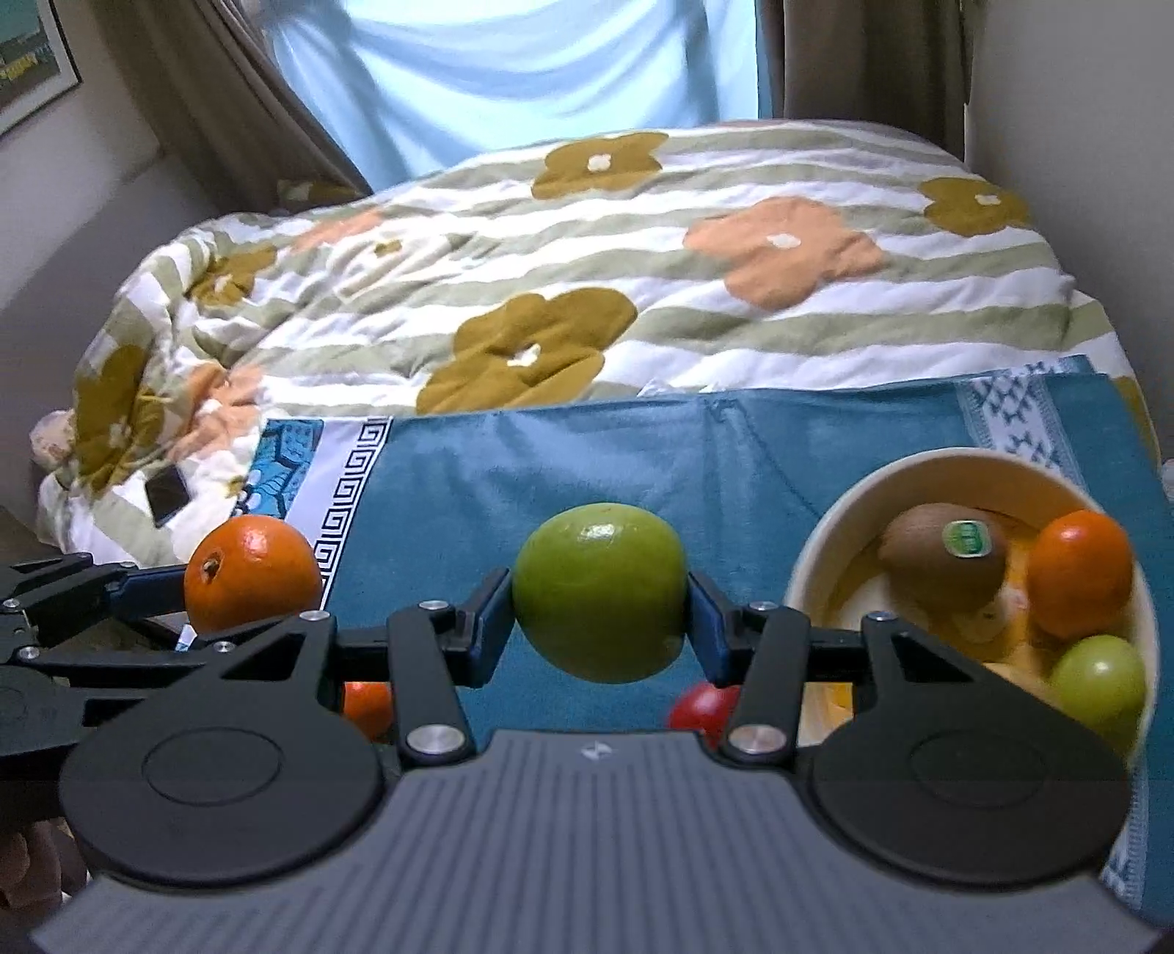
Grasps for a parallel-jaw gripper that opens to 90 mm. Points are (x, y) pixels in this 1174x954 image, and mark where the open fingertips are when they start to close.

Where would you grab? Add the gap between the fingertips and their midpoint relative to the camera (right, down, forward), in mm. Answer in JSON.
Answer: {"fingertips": [[853, 567], [1012, 589]], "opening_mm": 86, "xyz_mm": [159, 59, 212]}

